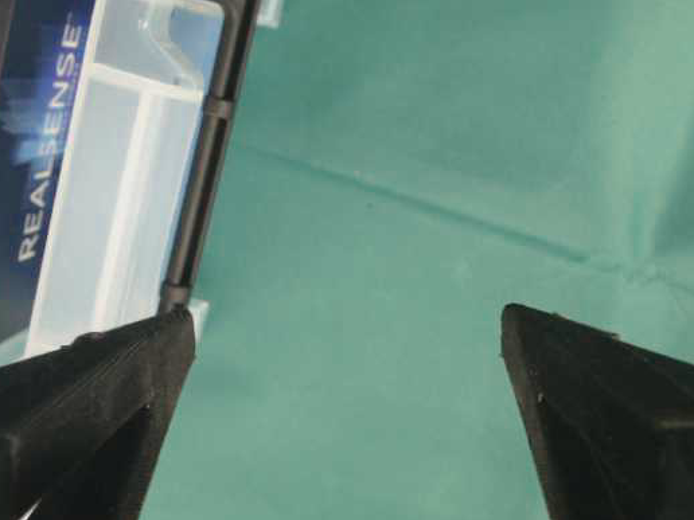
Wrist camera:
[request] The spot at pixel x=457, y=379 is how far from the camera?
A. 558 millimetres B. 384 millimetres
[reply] B
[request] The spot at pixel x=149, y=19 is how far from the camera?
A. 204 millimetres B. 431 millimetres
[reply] A
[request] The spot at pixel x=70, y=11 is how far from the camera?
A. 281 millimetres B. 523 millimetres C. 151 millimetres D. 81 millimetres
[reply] A
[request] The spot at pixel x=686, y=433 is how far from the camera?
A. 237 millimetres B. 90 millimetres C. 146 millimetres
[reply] B
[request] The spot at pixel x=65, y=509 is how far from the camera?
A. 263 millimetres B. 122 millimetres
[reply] B
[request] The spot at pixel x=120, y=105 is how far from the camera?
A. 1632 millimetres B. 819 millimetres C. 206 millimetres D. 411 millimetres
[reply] C
